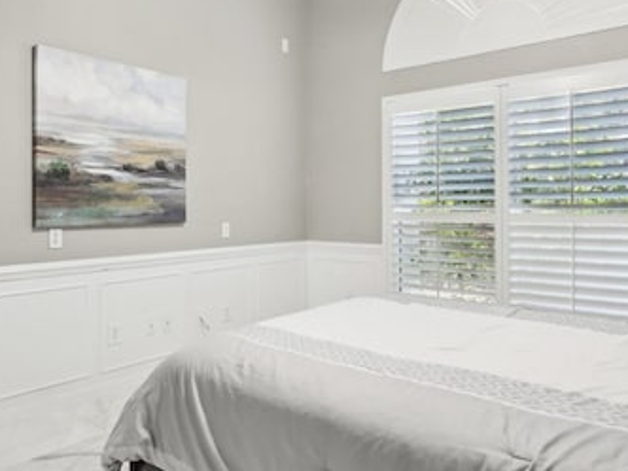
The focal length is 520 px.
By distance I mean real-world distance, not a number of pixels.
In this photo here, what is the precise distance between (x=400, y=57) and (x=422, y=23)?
0.29 m

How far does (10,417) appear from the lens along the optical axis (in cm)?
278

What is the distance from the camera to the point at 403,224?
3985 millimetres

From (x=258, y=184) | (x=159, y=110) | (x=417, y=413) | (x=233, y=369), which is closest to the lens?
(x=417, y=413)

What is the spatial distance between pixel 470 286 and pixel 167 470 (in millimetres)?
2520

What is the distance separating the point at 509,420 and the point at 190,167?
114 inches

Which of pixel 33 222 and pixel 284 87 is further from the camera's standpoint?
pixel 284 87

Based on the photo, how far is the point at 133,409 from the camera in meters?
1.88

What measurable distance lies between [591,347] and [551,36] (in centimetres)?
220

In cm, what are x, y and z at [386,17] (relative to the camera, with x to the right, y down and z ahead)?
(57, -172, 400)

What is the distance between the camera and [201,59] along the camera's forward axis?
3.70 m

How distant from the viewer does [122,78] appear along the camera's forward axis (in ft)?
10.4

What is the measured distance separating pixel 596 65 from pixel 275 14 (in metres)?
2.48

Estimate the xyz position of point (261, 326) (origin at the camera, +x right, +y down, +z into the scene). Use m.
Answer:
(-0.21, 0.36, 2.11)

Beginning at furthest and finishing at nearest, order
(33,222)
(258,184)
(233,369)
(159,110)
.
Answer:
1. (258,184)
2. (159,110)
3. (33,222)
4. (233,369)

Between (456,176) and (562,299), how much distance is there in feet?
3.46

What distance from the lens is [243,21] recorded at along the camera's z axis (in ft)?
13.1

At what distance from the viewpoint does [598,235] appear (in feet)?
10.2

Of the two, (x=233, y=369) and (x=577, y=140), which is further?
(x=577, y=140)

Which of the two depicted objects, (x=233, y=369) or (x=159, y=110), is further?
(x=159, y=110)

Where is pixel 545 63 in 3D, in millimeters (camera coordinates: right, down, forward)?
(1469, -1101, 3264)

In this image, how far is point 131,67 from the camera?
3235 mm

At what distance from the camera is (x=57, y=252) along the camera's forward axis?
296 cm
